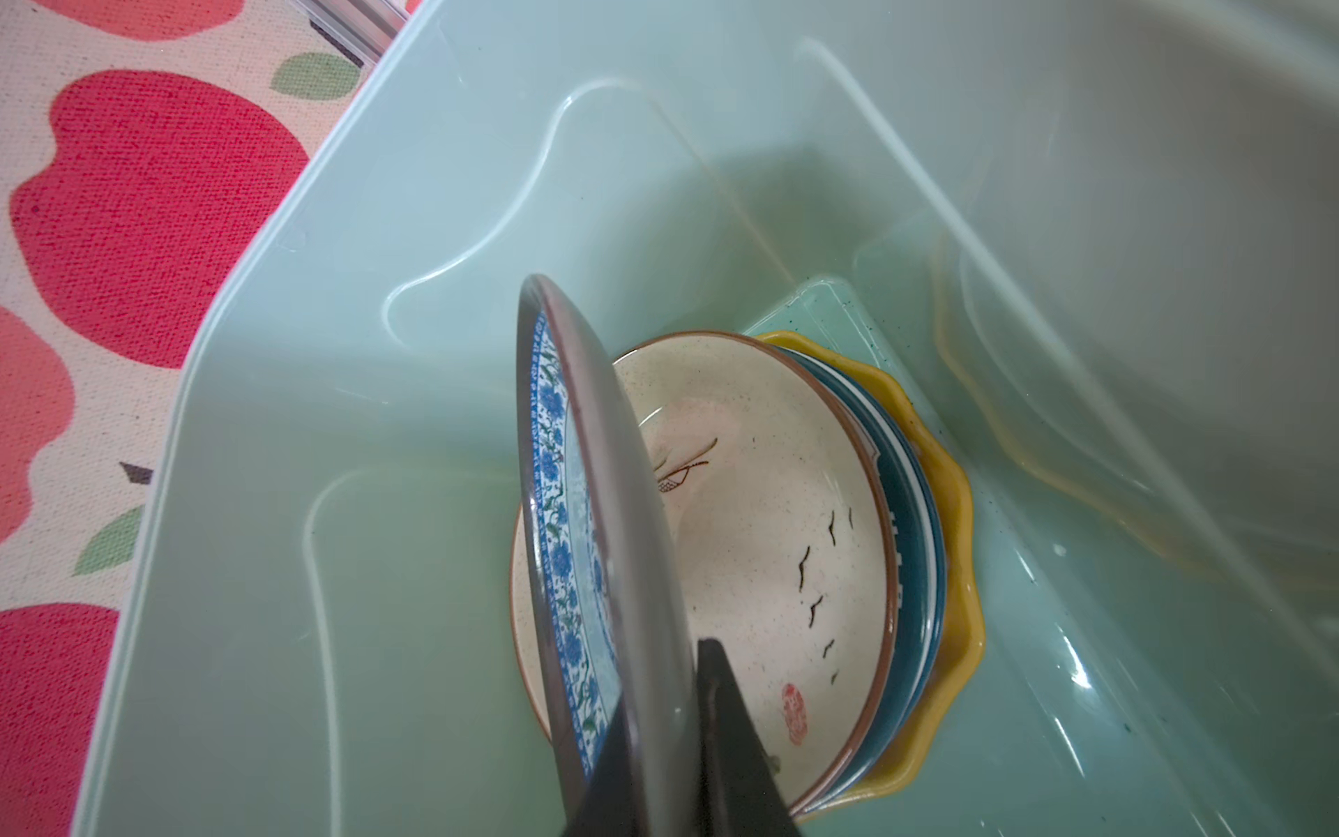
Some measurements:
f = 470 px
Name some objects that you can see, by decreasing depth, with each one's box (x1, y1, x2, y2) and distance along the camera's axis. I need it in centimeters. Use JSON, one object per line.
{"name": "white plate", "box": [511, 333, 896, 808], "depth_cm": 19.3}
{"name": "blue plate", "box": [530, 313, 621, 778], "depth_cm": 16.8}
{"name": "yellow scalloped plate", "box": [757, 331, 985, 810], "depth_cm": 16.5}
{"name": "blue plate", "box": [785, 349, 946, 810], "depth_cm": 16.0}

